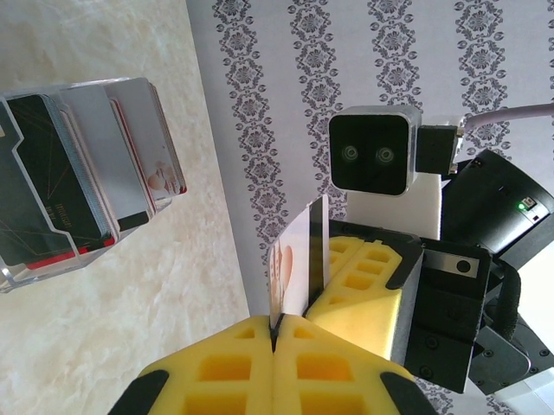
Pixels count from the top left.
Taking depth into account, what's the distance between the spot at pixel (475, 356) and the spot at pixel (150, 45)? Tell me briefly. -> Between the spot at pixel (475, 356) and the spot at pixel (150, 45), the distance is 0.472 metres.
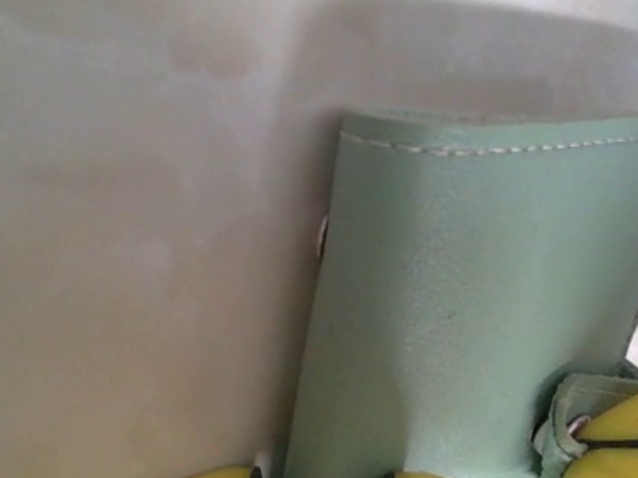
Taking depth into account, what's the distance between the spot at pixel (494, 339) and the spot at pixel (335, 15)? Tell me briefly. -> Between the spot at pixel (494, 339) and the spot at pixel (335, 15), the distance is 0.047 metres.
